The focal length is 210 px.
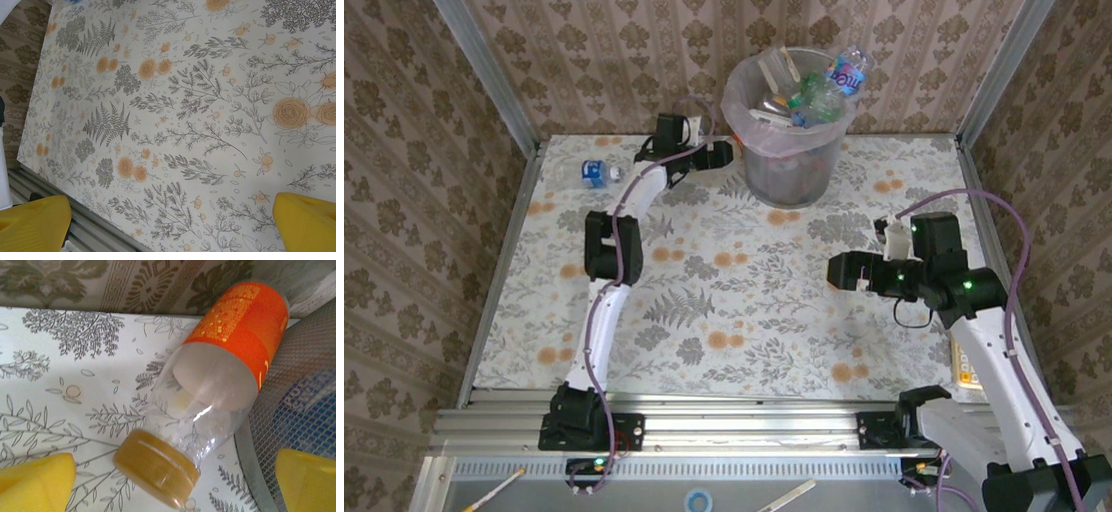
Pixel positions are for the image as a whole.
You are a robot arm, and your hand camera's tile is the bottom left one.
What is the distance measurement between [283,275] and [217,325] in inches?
5.66

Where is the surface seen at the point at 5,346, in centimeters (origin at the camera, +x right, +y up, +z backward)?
(-8.7, 2.1, -10.8)

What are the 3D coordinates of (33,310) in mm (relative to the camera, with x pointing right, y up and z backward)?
(-82, 46, -121)

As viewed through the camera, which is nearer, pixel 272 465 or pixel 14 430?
pixel 14 430

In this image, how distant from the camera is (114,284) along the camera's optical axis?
0.144m

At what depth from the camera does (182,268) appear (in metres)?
0.151

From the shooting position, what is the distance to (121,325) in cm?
14.7

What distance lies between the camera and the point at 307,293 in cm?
26.1

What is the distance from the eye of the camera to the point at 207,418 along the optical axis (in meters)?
0.101

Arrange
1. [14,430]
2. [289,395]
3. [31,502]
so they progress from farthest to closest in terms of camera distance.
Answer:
1. [289,395]
2. [14,430]
3. [31,502]

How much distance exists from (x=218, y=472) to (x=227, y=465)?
0.42 inches

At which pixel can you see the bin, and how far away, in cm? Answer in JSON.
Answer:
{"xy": [299, 401], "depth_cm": 12.2}

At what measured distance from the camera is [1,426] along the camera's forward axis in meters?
0.096

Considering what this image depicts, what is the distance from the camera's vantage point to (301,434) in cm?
11.8

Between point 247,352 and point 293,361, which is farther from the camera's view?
point 293,361

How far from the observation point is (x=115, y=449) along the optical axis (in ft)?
0.385

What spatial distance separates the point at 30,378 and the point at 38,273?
0.063 m

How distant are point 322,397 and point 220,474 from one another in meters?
0.082
